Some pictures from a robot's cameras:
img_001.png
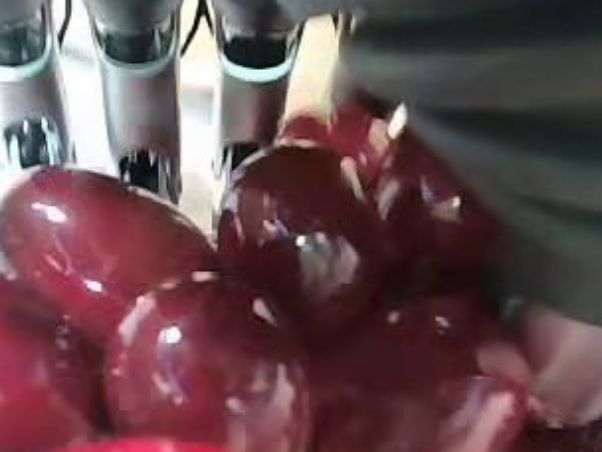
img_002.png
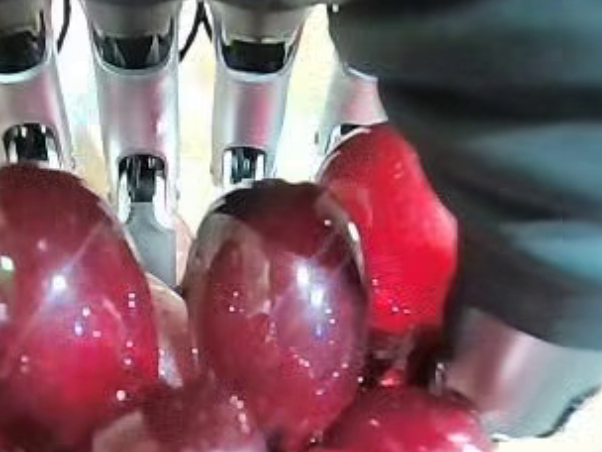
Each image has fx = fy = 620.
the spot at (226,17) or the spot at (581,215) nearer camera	The spot at (581,215)
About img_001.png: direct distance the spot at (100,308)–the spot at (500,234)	51mm
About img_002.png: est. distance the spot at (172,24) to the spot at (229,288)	71mm
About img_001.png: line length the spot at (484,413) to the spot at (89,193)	63mm
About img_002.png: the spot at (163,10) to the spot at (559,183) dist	81mm
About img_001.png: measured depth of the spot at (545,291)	77mm
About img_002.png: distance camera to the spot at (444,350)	77mm
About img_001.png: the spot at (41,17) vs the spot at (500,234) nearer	The spot at (500,234)
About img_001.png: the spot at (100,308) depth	81mm
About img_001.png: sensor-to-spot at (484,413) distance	79mm
